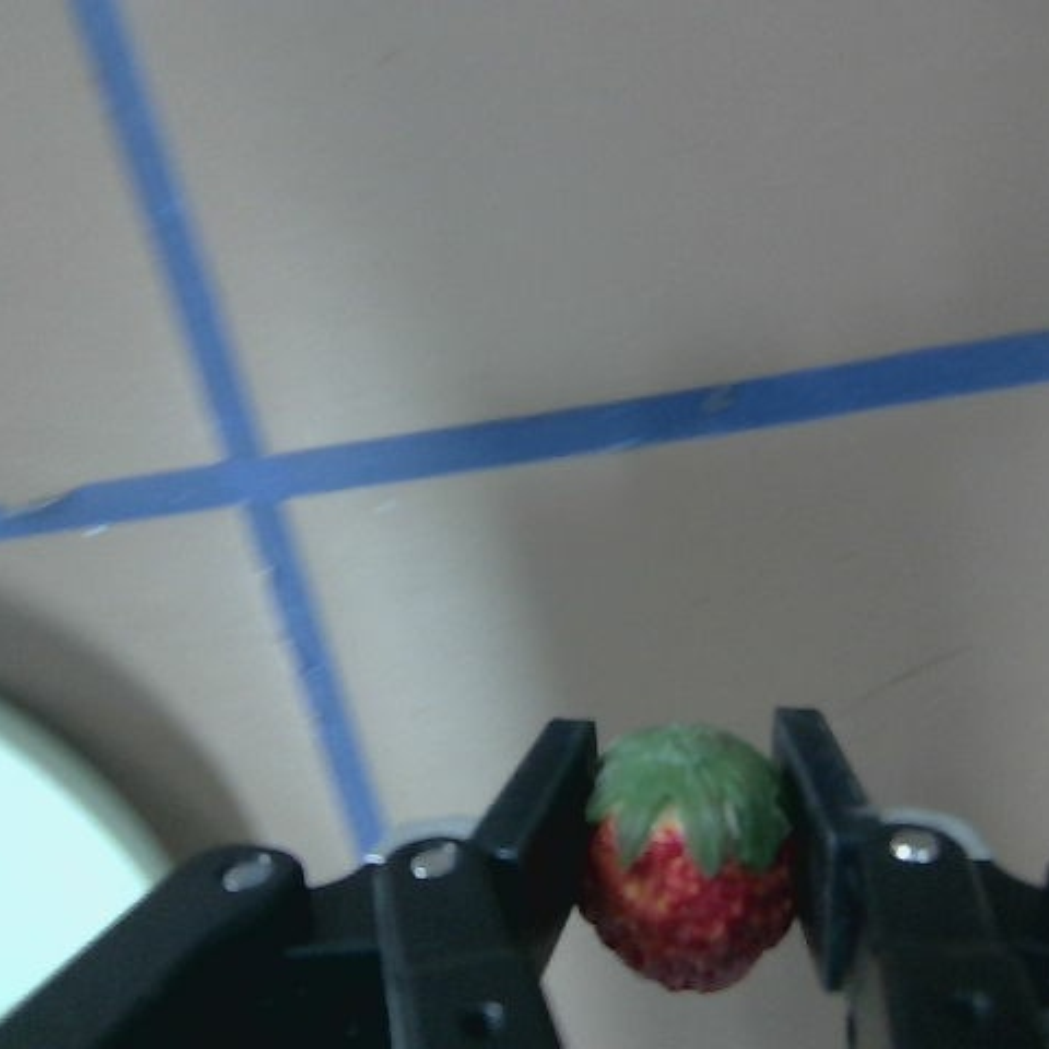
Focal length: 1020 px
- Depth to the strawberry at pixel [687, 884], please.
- Roughly 0.125 meters from the viewpoint.
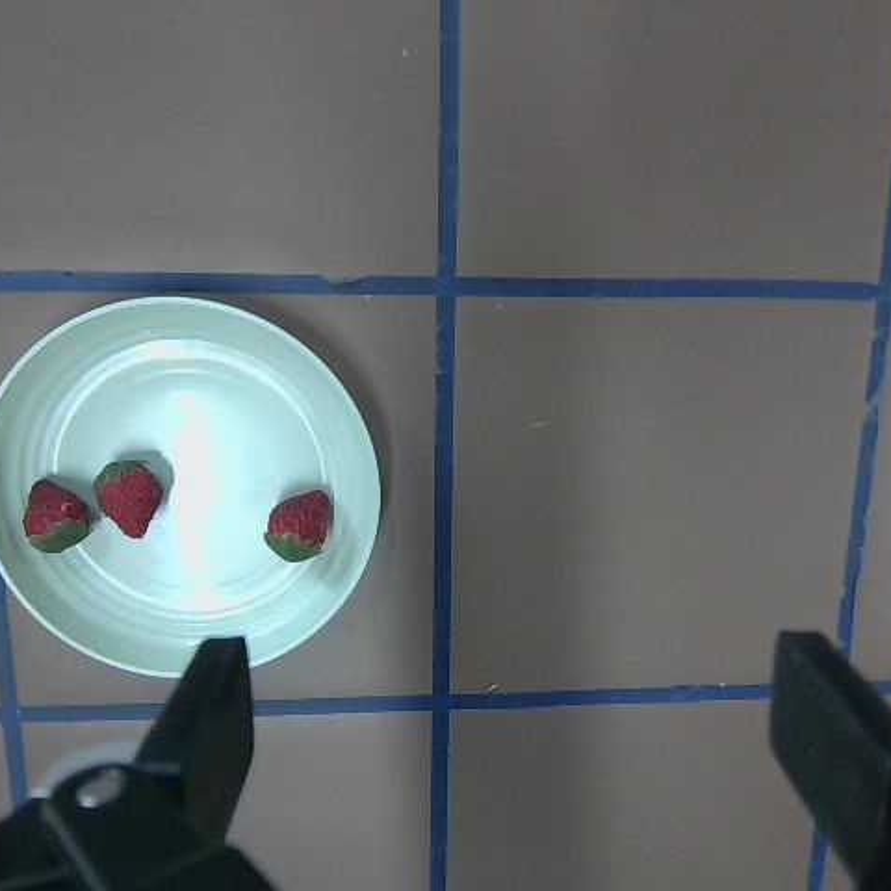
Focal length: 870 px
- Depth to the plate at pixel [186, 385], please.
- Roughly 0.440 meters from the viewpoint.
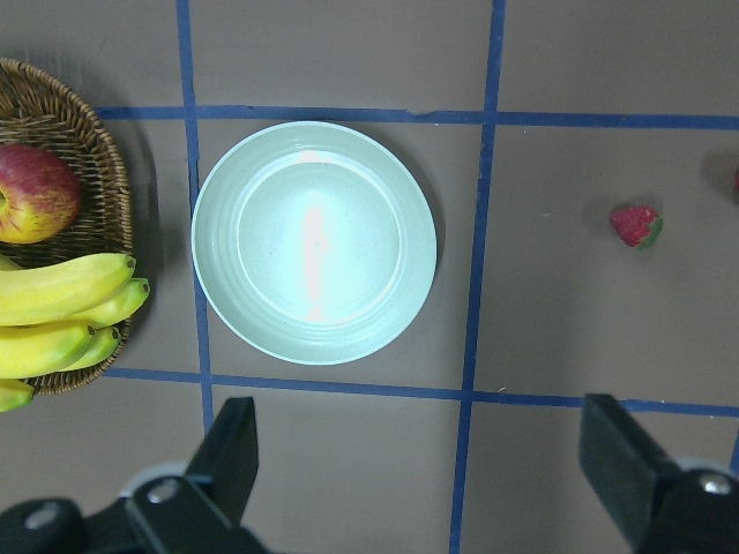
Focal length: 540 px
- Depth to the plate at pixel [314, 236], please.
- Roughly 0.445 meters from the viewpoint.
